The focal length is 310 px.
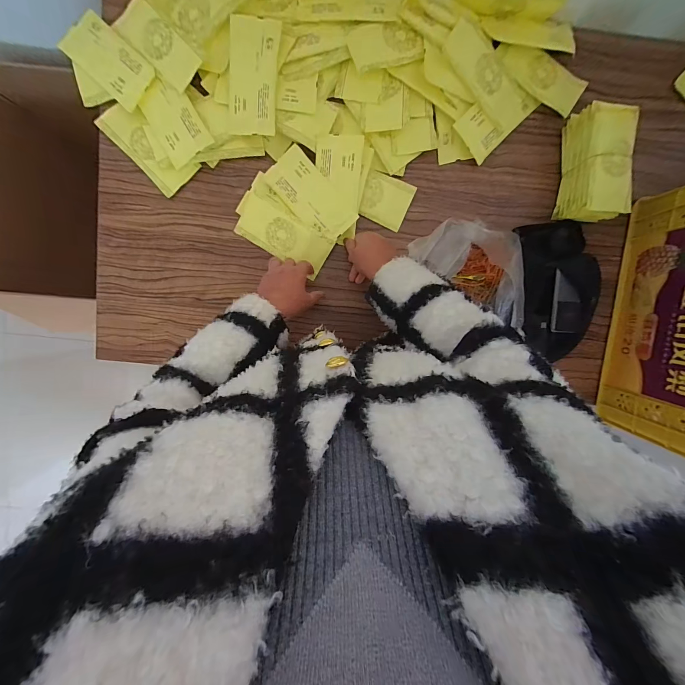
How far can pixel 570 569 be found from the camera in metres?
0.13

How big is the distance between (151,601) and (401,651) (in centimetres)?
10.2

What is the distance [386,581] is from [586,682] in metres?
0.07

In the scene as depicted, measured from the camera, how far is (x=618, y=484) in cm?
14.6

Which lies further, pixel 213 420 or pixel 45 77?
pixel 45 77

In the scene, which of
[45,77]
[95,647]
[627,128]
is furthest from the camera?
[45,77]

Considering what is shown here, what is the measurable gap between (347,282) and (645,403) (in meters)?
0.58

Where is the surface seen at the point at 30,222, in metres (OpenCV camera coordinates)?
(-0.949, -0.366, 0.935)

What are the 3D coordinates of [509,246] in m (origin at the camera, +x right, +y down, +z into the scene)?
(0.283, -0.164, 0.521)

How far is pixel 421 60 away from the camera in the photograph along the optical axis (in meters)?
0.52

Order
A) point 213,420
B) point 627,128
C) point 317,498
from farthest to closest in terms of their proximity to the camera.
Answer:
point 627,128 → point 213,420 → point 317,498

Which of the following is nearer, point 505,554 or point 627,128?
point 505,554

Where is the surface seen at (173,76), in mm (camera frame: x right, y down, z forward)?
(-291, -459, 529)

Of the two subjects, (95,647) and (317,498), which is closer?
(95,647)

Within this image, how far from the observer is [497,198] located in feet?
1.95

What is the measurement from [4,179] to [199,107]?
0.78 metres

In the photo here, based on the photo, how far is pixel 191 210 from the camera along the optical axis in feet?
1.93

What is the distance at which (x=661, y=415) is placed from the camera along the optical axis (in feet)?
1.71

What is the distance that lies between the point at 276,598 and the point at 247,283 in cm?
54.1

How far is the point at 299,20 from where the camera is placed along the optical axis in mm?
521

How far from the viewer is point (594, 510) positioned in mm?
147

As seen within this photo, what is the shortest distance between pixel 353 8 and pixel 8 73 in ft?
3.20

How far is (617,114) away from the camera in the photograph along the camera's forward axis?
0.50 m
